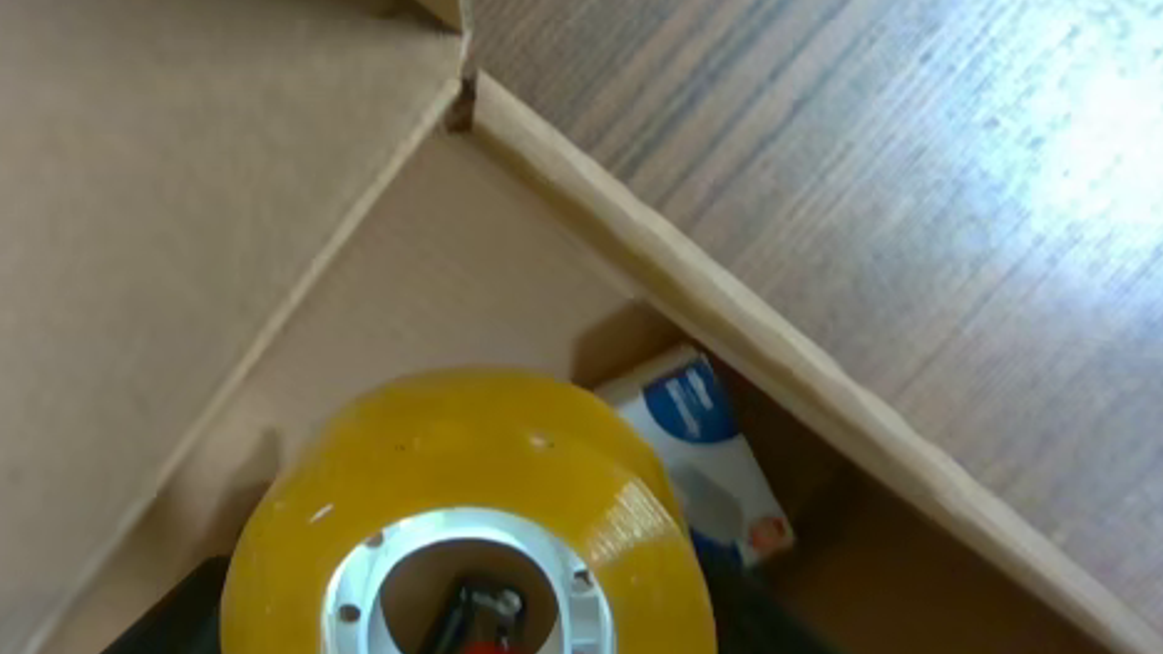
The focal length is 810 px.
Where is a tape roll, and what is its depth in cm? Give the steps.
Position in the image: (465, 448)
Opposite edges: (231, 563), (694, 561)
Span in the image = sqrt((694 - 231)**2 + (563 - 561)**2) = 463 px
Actual span ~ 4.4 cm
Depth = focal length * actual span / span in the image = 810 * 4.4 / 463 = 7.7 cm
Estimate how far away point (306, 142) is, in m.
0.077
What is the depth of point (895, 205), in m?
0.185
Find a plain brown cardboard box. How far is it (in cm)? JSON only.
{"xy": [68, 95], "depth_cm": 7.9}
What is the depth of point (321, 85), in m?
0.076
